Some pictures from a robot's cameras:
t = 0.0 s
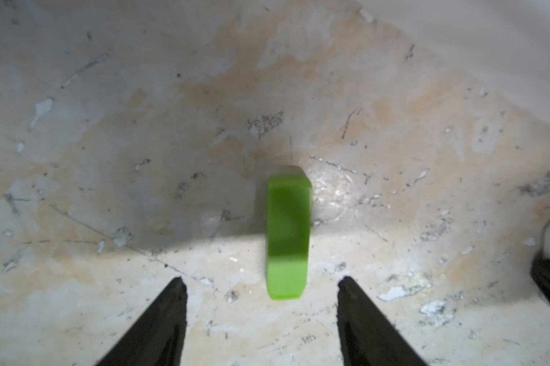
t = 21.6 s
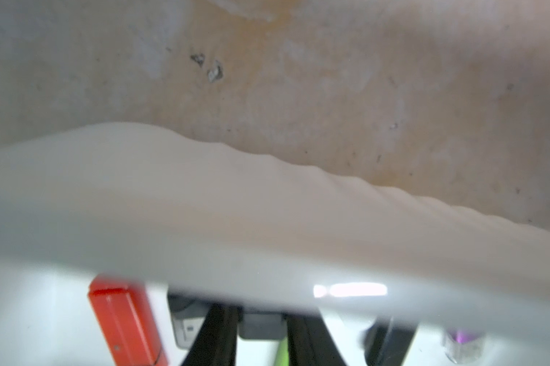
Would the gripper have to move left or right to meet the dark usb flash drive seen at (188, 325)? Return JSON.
{"value": "left"}
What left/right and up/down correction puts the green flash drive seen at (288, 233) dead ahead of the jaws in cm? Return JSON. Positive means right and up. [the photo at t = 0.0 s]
{"right_cm": 0.7, "up_cm": 1.2}
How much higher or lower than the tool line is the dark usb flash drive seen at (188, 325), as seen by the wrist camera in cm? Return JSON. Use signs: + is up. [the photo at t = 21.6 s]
{"up_cm": -1.2}
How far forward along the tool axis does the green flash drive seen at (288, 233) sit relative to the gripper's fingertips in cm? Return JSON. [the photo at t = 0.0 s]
{"value_cm": 1.4}
